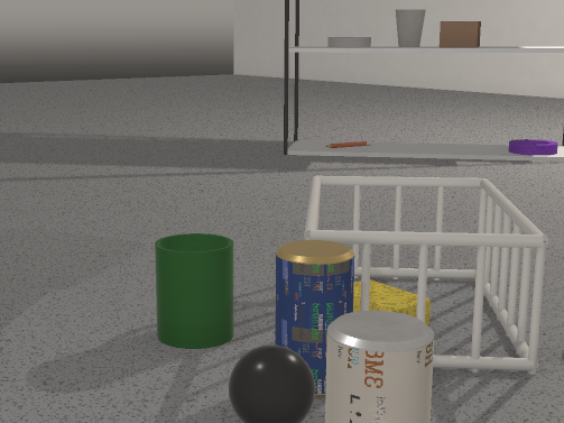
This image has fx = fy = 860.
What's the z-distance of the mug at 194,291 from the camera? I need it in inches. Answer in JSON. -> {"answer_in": 32.0}
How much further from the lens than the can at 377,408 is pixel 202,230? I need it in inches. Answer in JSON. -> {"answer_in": 31.5}
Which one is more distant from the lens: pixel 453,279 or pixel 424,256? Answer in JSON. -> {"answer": "pixel 453,279"}
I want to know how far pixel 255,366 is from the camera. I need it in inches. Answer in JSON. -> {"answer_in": 24.9}
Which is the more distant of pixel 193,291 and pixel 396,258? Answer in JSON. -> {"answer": "pixel 396,258"}
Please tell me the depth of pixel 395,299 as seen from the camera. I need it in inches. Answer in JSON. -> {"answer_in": 34.4}
